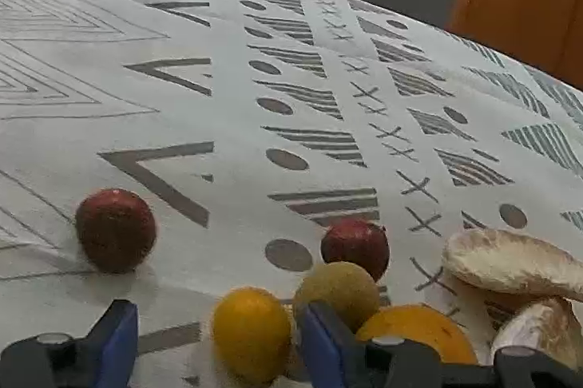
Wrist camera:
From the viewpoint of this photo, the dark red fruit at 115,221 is 18 centimetres away.
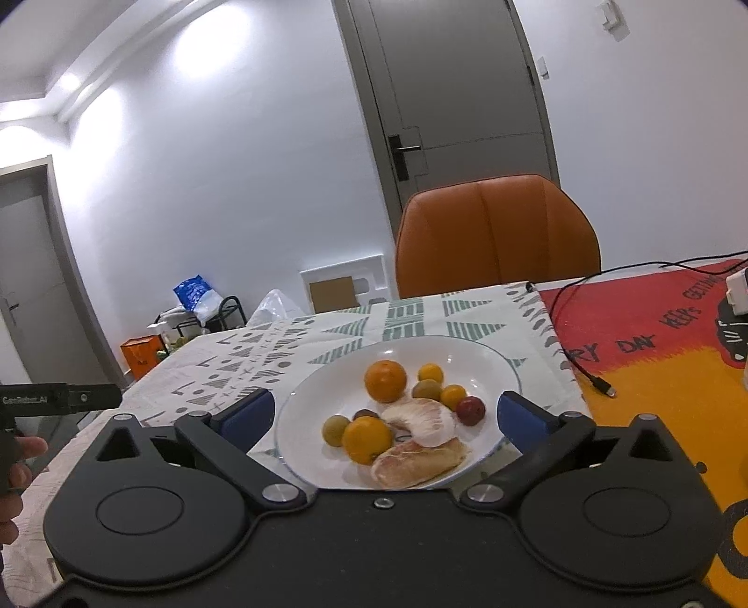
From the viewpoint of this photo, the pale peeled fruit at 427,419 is 25 centimetres away.
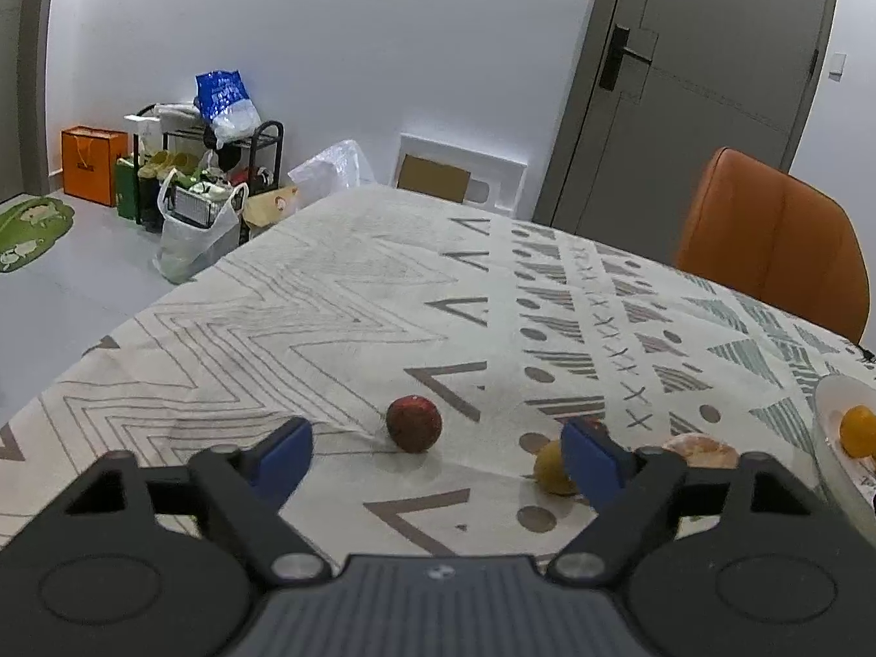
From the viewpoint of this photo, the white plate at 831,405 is 28 centimetres away.
